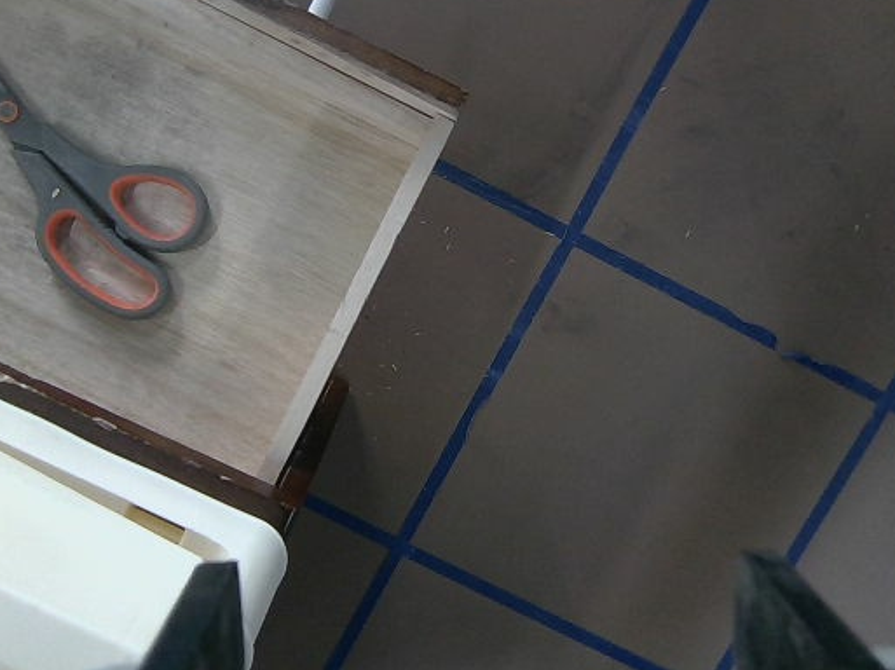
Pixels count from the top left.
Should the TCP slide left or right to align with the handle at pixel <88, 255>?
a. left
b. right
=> a.
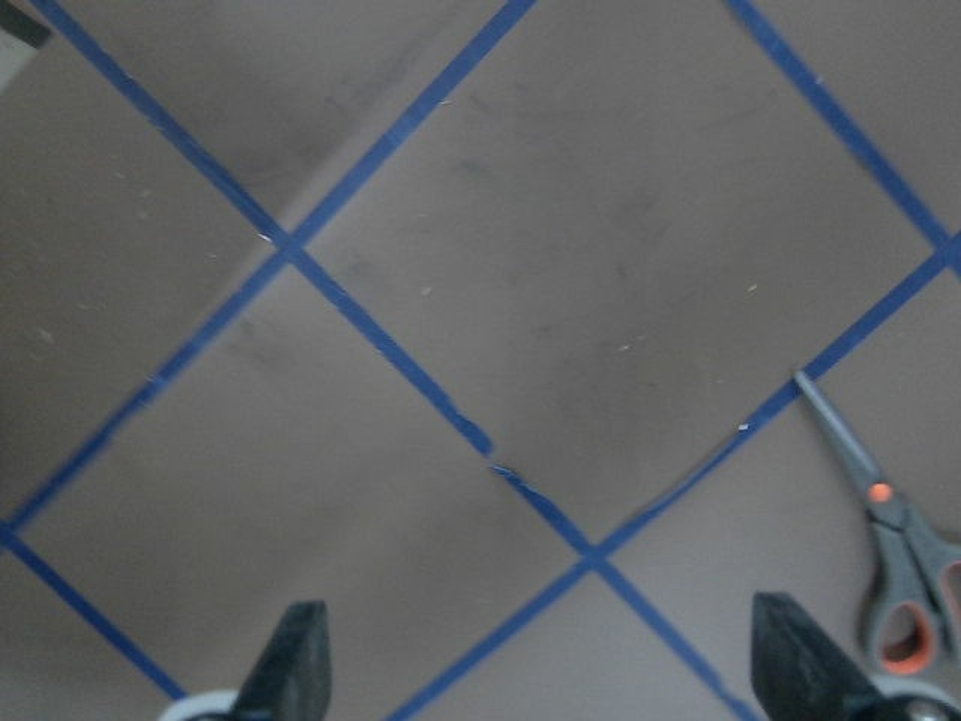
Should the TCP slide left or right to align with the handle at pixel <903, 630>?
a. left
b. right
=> b.
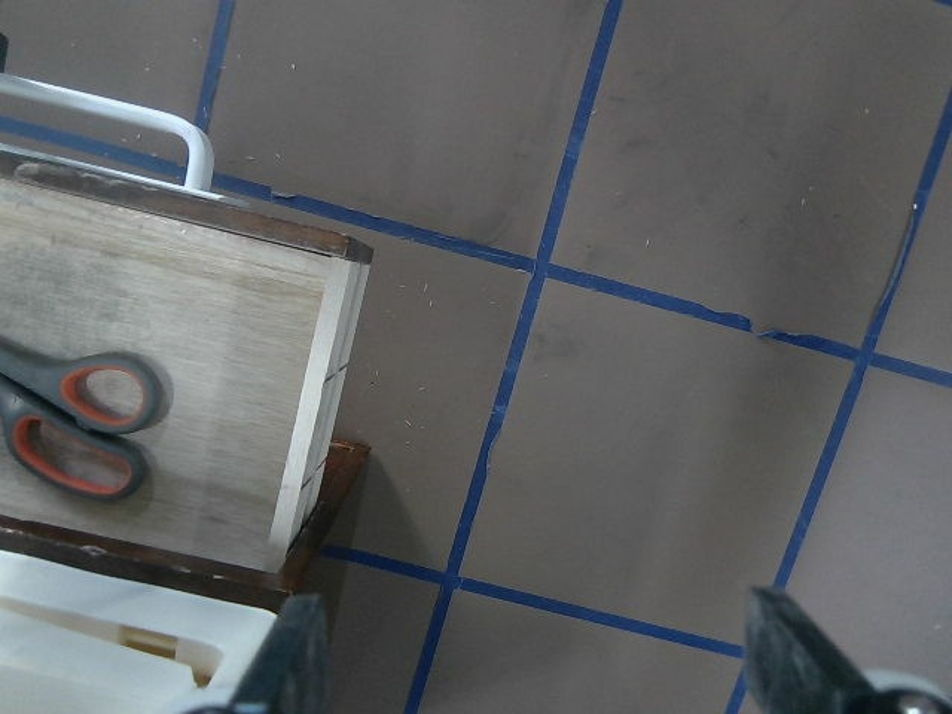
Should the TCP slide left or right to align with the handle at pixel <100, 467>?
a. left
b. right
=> a.
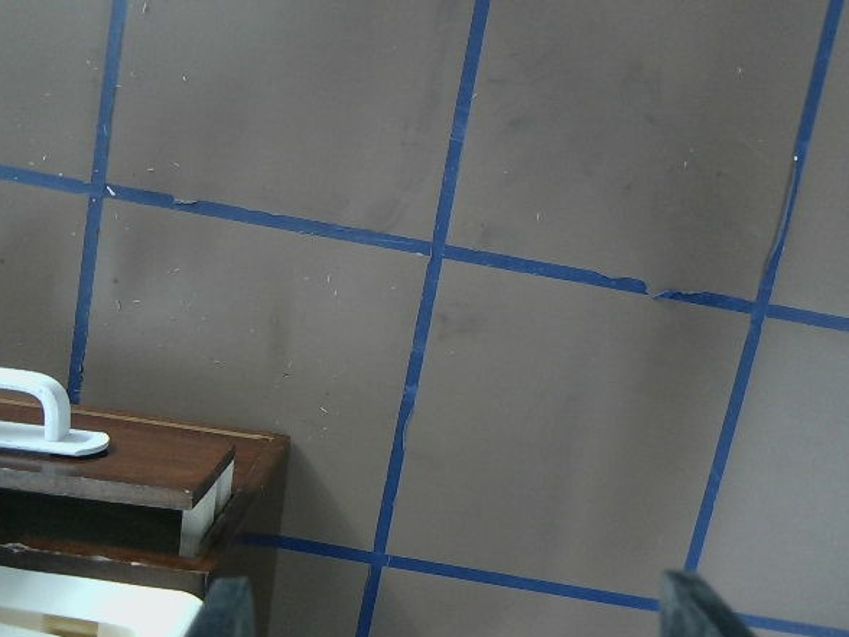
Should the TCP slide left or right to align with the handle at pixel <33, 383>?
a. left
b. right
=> a.
